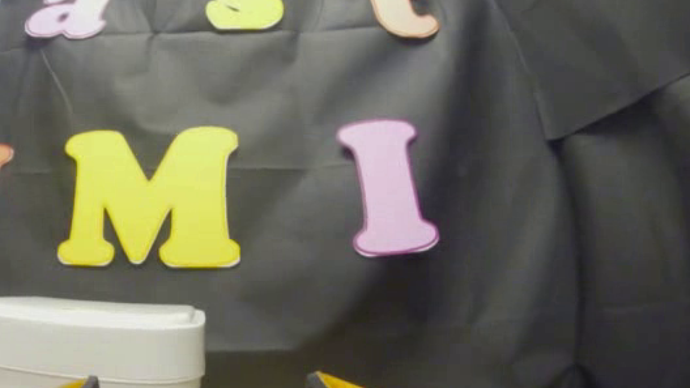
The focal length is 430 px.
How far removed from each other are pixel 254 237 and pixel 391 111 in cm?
40.1

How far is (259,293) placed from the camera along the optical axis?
0.707 metres

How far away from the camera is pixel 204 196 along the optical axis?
0.743m

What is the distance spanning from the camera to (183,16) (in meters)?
0.854

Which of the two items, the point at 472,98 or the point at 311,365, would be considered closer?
the point at 311,365

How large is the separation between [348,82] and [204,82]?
30.9cm

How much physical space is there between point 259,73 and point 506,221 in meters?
0.629

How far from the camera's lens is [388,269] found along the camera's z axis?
755mm

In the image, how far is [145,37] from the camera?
820 millimetres

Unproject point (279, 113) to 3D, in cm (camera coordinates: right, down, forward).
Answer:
(-13.0, -18.9, 83.6)

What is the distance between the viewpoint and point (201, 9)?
0.870 metres

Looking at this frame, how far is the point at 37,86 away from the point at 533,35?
118.2 cm

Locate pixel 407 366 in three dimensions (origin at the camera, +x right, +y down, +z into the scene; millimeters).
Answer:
(141, 362, 732)

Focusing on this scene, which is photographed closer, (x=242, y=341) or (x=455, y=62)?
(x=242, y=341)

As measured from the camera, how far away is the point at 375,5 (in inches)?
36.08

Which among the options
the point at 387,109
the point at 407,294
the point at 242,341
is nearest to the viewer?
the point at 242,341

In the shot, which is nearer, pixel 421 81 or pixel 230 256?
pixel 230 256

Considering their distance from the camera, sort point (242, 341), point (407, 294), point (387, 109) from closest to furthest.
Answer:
point (242, 341) < point (407, 294) < point (387, 109)

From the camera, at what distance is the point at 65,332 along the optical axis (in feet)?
0.703

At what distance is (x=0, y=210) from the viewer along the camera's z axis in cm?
62.3

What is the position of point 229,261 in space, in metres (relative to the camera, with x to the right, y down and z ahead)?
(-0.205, 0.140, 0.721)

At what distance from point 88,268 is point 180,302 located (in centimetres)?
19.5

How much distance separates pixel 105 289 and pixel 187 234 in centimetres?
19.9
